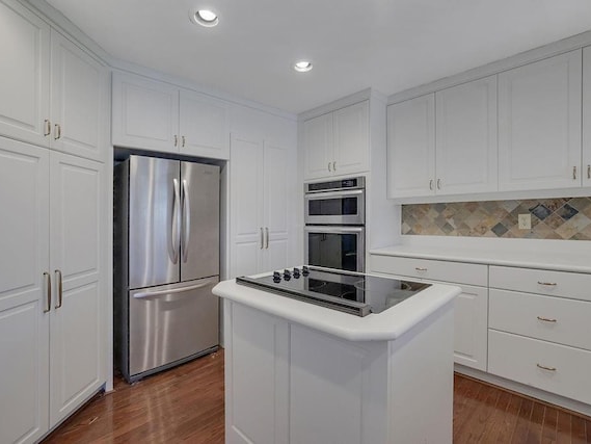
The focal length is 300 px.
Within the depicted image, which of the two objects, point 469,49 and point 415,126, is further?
point 415,126

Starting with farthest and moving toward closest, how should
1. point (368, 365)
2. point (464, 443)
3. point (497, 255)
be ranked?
1. point (497, 255)
2. point (464, 443)
3. point (368, 365)

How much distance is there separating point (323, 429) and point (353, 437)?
132 mm

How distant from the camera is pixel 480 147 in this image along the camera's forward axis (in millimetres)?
2386

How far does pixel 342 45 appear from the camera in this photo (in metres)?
2.02

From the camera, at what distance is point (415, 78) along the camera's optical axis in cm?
253

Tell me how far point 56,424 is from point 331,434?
64.3 inches

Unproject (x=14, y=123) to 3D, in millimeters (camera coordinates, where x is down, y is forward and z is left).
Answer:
(-471, 1438, 1344)

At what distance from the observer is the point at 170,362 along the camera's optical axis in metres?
2.42

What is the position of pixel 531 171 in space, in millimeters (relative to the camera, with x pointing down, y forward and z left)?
(-366, 2159, -1696)

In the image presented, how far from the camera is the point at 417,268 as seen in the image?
96.0 inches

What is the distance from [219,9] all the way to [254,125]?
134cm

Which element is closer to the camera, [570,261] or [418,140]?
[570,261]

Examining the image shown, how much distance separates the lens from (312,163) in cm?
323

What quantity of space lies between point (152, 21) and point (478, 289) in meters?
2.74

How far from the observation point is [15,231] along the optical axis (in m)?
1.45

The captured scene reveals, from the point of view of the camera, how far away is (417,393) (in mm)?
1103

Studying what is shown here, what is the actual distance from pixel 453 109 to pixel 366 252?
1.41 m

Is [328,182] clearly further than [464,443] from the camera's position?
Yes

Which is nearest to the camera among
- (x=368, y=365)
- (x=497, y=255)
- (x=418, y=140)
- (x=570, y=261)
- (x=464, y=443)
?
(x=368, y=365)

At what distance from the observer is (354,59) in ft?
7.29

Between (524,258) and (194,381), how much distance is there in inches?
101

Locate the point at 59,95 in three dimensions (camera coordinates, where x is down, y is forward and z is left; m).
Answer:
(-0.71, 1.70, 1.33)
